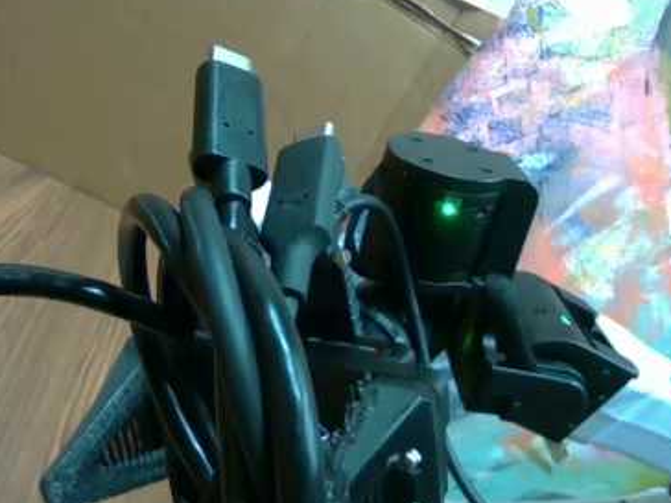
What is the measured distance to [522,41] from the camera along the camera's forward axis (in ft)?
2.664

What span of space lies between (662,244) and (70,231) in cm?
90.0

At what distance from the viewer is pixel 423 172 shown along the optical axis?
26.4 cm

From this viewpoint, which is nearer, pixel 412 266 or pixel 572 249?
pixel 412 266

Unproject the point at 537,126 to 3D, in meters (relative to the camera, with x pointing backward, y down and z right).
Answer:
(-0.876, -0.175, 0.281)

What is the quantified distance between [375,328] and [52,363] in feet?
1.394

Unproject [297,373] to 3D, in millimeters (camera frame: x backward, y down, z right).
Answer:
(-79, 16, -5)

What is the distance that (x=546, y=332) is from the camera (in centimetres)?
29.8

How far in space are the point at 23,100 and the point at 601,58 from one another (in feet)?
2.510

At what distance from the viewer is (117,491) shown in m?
0.225

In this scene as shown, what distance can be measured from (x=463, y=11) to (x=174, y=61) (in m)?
0.365

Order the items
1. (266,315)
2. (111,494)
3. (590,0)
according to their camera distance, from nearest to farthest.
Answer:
(266,315) → (111,494) → (590,0)

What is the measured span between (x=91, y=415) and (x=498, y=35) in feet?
2.423

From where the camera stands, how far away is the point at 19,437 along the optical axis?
47.6 centimetres

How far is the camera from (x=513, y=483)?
49.75 inches

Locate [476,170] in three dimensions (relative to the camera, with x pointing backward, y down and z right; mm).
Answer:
(-272, -35, 61)

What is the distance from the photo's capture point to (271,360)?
0.260ft

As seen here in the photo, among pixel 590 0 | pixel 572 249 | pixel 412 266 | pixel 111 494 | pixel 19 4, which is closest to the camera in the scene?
pixel 111 494

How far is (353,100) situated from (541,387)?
0.582 meters

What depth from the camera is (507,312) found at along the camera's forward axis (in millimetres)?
291

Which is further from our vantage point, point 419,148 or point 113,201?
point 113,201

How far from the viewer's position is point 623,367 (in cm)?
30.4

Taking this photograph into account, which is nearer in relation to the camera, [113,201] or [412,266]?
[412,266]
